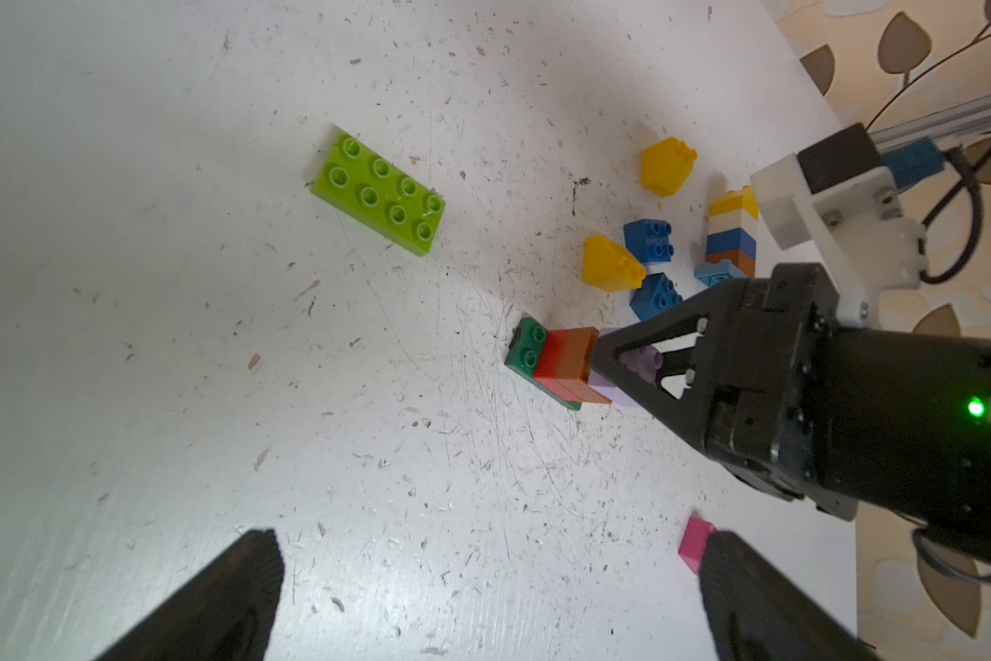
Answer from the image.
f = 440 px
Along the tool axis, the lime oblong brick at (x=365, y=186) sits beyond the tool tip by 0.16 m.
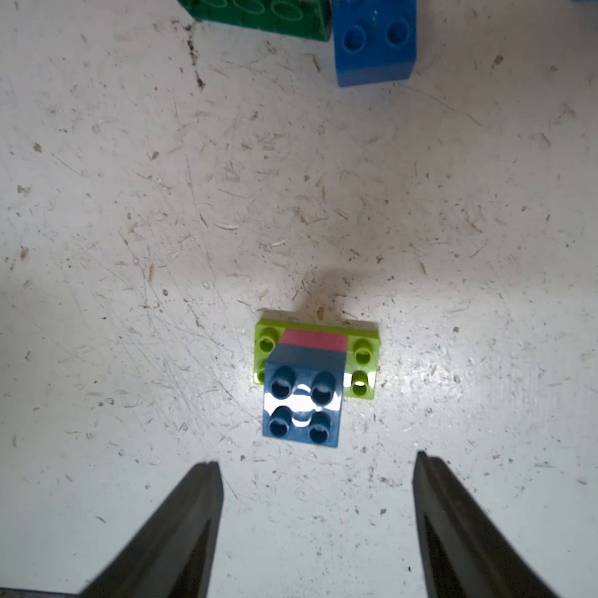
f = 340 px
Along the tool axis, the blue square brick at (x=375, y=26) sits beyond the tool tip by 0.10 m.
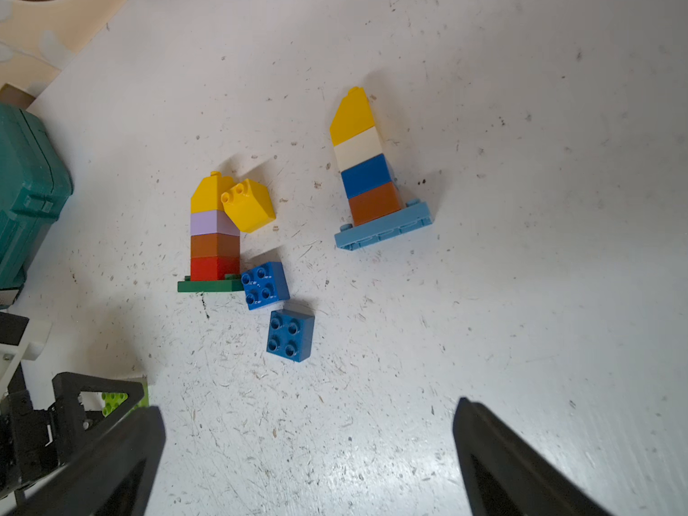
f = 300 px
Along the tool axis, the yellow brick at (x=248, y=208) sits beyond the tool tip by 0.19 m.
